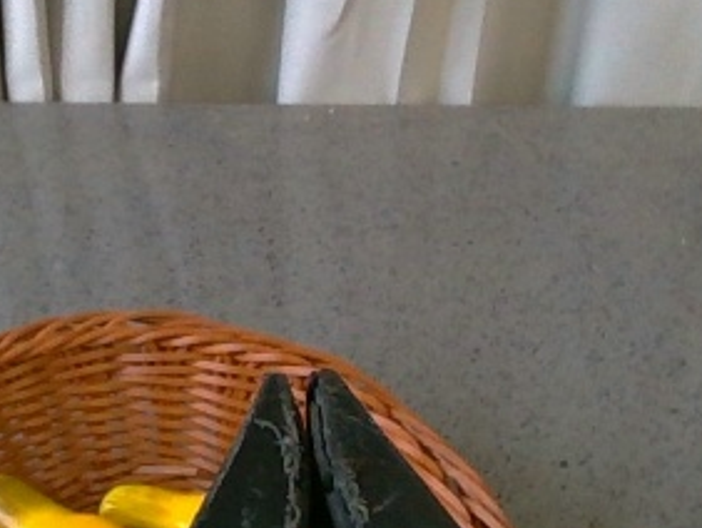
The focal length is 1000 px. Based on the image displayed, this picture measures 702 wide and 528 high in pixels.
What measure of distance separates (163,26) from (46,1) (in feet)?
0.239

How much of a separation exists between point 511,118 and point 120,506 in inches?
15.11

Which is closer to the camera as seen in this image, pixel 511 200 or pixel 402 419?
pixel 402 419

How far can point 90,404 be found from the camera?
357 mm

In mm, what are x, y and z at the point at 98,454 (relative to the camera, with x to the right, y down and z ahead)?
(-93, 70, 363)

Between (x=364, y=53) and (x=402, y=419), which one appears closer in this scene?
(x=402, y=419)

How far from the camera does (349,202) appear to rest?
544 millimetres

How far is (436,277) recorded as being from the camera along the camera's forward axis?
498 millimetres

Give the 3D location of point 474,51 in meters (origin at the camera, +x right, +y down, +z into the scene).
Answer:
(0.074, -0.130, 0.609)

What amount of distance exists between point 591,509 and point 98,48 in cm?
38.3

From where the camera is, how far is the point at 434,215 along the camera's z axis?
1.765 ft

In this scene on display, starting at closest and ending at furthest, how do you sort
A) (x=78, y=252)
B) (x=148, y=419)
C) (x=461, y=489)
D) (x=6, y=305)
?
1. (x=461, y=489)
2. (x=148, y=419)
3. (x=6, y=305)
4. (x=78, y=252)

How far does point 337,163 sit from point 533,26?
0.162 metres

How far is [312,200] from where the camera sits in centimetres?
54.3

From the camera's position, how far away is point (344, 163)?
575 mm

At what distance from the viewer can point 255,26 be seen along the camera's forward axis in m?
0.610

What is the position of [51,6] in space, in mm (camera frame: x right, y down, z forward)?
(-181, -156, 574)

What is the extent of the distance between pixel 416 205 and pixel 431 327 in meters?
0.098

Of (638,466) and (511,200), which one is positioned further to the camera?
(511,200)

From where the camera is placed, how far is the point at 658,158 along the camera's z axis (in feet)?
1.970

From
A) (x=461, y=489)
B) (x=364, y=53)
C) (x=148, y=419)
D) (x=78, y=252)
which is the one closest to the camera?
(x=461, y=489)

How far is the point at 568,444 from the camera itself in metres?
0.420

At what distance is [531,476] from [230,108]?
0.314 metres
